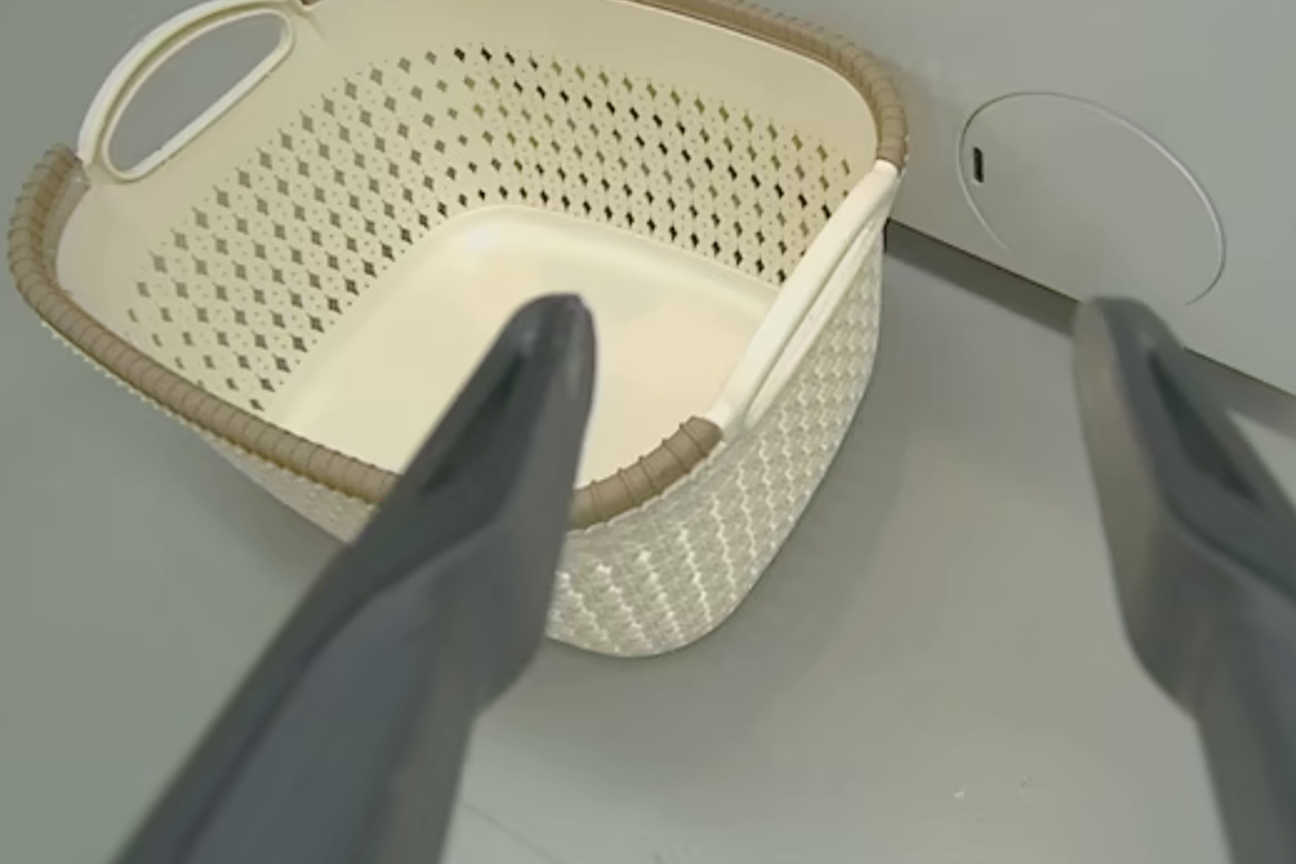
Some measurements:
* **the round cover at (1089, 201) width estimate:** 11.0 cm
